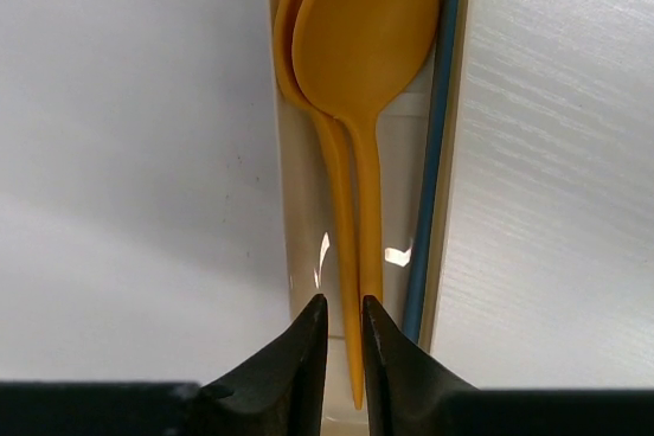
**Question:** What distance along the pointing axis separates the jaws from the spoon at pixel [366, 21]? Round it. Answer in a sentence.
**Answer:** The remaining forward travel before the fingers are even with the spoon at pixel [366, 21] is 4 cm.

